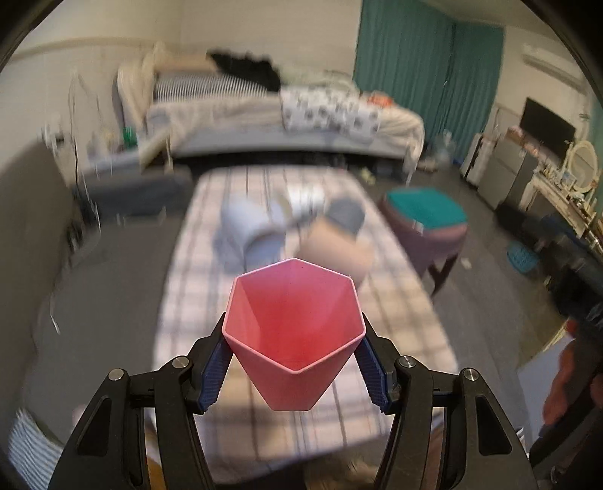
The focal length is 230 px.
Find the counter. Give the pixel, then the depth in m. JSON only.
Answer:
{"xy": [263, 415], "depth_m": 0.201}

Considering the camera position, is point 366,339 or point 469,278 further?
point 469,278

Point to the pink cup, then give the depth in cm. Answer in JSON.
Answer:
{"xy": [294, 331], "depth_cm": 14.5}

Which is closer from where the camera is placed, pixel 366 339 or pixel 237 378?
pixel 366 339

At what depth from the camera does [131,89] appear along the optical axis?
863 millimetres

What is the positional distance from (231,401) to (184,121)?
1471mm

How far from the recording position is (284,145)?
1.363m

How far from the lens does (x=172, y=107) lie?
105.2cm

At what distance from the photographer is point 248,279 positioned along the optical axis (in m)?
0.122

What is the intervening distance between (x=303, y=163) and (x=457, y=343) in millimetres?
1599

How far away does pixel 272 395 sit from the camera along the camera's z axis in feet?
0.365

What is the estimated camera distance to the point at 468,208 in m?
1.653

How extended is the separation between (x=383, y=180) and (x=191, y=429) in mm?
1954

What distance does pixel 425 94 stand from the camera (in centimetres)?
233.0

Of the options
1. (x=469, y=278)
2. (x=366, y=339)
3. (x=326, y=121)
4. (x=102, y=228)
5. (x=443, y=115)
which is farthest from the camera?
(x=443, y=115)

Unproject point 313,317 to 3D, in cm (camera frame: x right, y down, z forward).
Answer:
(1.2, 3.5, 13.4)

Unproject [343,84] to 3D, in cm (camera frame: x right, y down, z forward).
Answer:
(39.2, -132.3, 137.3)

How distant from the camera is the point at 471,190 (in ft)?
6.497

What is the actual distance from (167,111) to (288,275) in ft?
4.929
